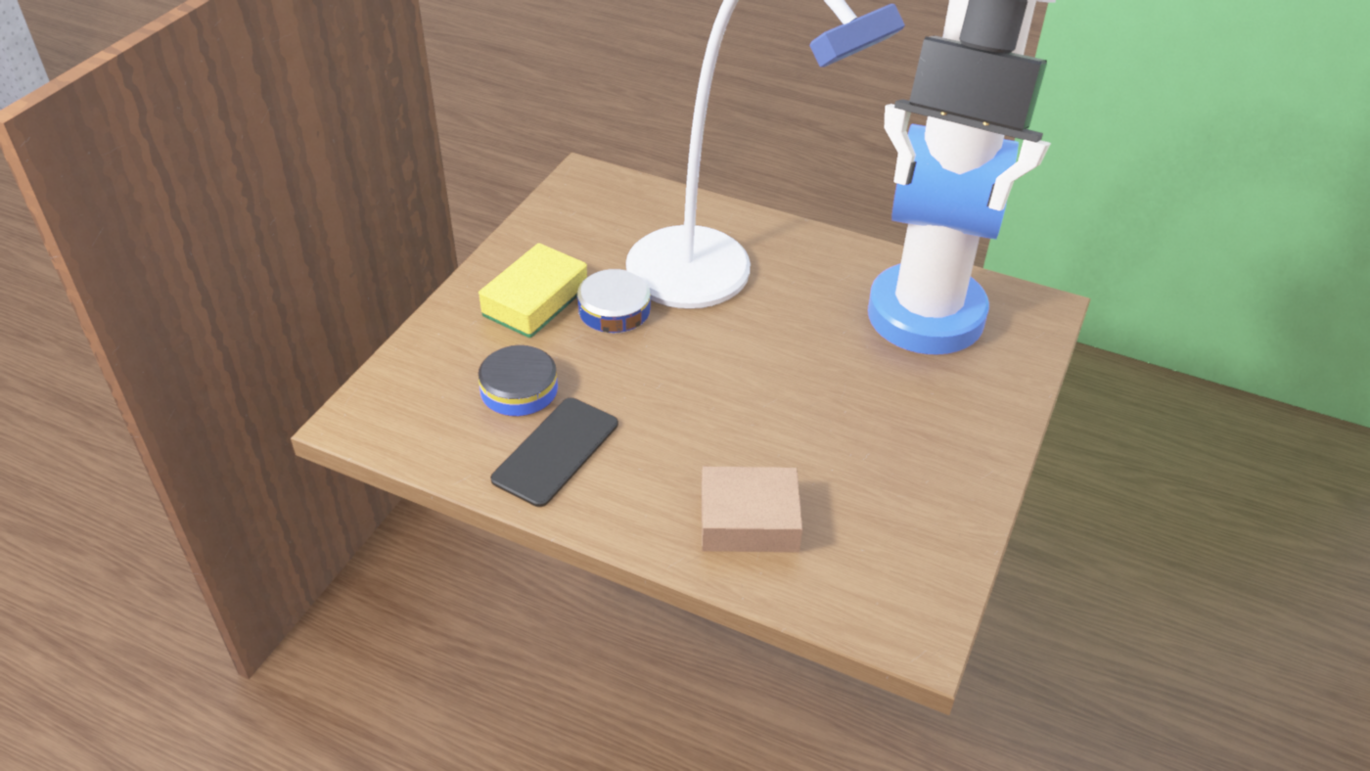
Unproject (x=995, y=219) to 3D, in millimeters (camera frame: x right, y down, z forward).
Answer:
(325, -174, 1232)

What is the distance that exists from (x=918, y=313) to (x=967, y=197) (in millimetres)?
177

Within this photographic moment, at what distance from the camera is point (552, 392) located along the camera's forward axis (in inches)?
50.60

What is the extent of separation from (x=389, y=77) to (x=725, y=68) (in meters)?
1.600

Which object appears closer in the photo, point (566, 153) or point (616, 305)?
point (616, 305)

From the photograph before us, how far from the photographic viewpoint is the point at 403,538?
194.2 centimetres

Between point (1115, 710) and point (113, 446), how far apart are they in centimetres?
172.1

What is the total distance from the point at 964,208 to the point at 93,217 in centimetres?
90.6

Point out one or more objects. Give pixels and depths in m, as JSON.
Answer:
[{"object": "sponge", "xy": [532, 291], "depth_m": 1.374}, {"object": "phone", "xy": [554, 452], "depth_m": 1.232}]

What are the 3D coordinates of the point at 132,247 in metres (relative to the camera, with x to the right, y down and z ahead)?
(-0.601, -0.151, 1.280)

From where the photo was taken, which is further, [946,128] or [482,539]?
[482,539]

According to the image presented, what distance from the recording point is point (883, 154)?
9.167ft

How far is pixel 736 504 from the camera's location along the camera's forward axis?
3.766ft

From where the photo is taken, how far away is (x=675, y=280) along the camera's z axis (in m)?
1.425

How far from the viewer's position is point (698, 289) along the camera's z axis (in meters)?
1.414

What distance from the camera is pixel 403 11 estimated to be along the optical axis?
1.591 meters

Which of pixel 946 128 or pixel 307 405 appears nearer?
pixel 946 128

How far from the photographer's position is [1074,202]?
2.127 meters
